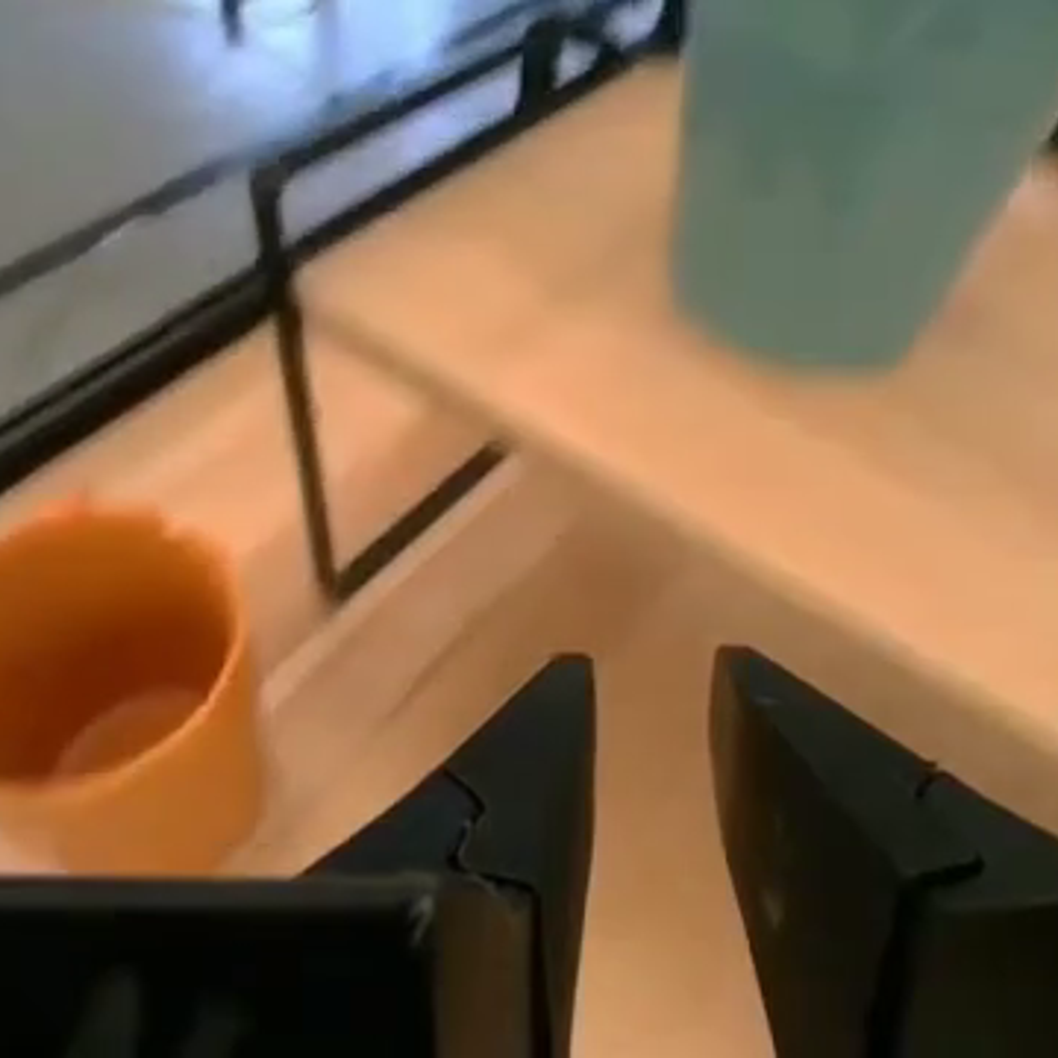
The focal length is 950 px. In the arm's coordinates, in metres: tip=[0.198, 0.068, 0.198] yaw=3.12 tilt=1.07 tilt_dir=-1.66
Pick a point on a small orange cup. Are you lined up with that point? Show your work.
Small orange cup: pixel (72, 680)
Spot straight below the gripper: (557, 911)
Gap right in the image ~ -0.139 m
Gap up in the image ~ 0.105 m
Image right, in the arm's axes = (cos(yaw), sin(yaw)) = (cos(3.12), sin(3.12)) = (-1.000, 0.022)
Image up, in the arm's axes = (-sin(yaw), cos(yaw)) = (-0.022, -1.000)
Move = gap right * image right + gap up * image up = -0.139 * (-1.000, 0.022) + 0.105 * (-0.022, -1.000) = (0.137, -0.108) m
Target = tip + move = (0.198, 0.068) + (0.137, -0.108) = (0.335, -0.040) m
Length of the move = sqrt(0.137**2 + (-0.108)**2) = 0.174 m
Lined up (within 0.02 m)? 0.174 >= 0.02, so no
